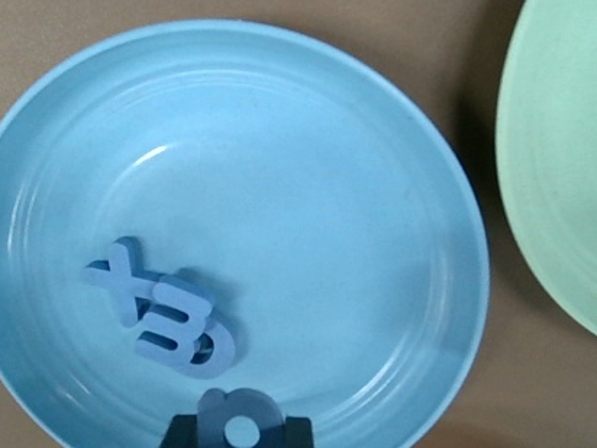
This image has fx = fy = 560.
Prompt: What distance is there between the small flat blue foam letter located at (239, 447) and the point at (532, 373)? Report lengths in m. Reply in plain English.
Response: I get 0.154 metres.

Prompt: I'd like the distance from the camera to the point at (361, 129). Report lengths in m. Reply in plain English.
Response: About 0.204 metres from the camera.

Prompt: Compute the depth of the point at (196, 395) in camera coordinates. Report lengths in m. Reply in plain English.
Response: 0.249 metres from the camera.

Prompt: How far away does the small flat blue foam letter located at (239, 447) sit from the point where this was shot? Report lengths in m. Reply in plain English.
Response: I'd estimate 0.145 metres.

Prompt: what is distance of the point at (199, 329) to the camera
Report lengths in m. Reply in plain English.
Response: Its depth is about 0.220 metres.

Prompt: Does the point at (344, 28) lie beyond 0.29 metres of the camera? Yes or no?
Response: no

